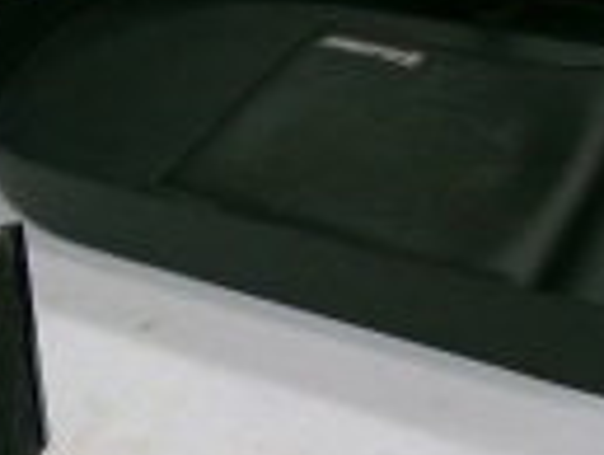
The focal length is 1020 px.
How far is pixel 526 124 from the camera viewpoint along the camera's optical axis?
277mm

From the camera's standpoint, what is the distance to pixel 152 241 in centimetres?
27.3

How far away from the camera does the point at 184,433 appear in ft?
0.771

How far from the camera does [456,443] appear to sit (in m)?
0.222

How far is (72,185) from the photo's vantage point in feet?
0.899

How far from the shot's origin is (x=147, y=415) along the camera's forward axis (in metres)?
0.241

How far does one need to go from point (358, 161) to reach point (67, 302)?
0.283 feet

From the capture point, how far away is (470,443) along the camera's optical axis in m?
0.221

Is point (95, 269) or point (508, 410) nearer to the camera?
point (508, 410)

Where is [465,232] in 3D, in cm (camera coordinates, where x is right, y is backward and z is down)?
(4.0, -24.9, 0.2)

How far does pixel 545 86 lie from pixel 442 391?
3.97 inches

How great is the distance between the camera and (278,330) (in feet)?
0.834

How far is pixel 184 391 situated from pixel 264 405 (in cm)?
2.1

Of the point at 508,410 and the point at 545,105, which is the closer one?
the point at 508,410

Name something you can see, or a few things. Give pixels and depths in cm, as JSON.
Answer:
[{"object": "tray", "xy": [498, 110], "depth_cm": 28.4}]

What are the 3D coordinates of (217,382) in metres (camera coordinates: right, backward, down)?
(-0.020, -0.245, 0.038)
